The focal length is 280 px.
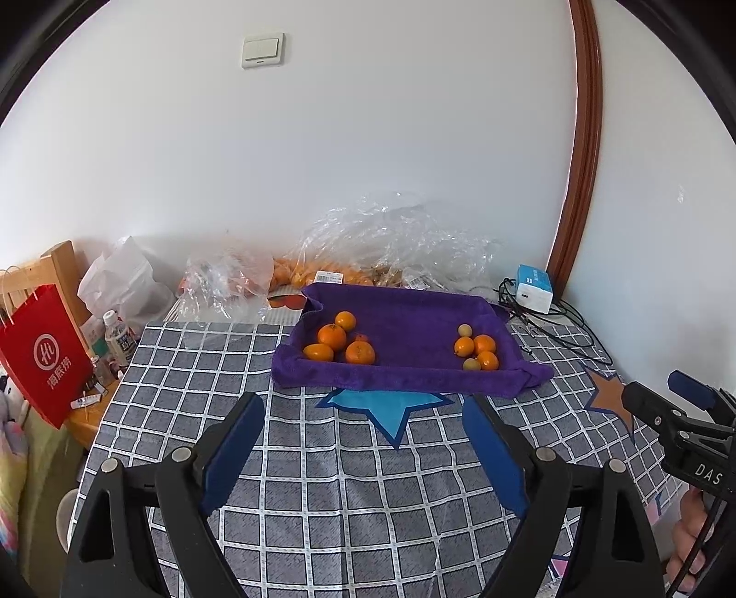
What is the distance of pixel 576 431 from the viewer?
0.964 ft

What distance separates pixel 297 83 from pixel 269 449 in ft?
2.090

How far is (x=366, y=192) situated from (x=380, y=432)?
479 mm

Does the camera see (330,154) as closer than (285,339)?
No

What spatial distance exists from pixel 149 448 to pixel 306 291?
1.156 ft

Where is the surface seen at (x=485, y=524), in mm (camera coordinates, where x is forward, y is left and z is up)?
(214, -125, -210)

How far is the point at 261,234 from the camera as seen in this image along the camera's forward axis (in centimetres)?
59.3

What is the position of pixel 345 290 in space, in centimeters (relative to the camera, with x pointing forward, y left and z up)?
(50.9, 3.2, 5.3)

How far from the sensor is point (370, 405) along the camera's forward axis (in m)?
0.348

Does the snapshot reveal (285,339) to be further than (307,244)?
No

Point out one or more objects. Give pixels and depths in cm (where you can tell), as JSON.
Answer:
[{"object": "purple cloth tray", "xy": [405, 377], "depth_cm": 35.5}, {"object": "bottle", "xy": [117, 338]}, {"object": "red paper bag", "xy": [44, 354]}]

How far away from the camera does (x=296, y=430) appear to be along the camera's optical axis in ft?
0.997

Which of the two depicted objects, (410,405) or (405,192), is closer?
(410,405)

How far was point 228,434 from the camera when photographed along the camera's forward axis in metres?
0.080

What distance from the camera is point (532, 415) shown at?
332 millimetres

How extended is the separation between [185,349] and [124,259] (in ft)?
0.946

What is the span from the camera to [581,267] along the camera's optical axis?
602 millimetres

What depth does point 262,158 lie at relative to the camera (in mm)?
501
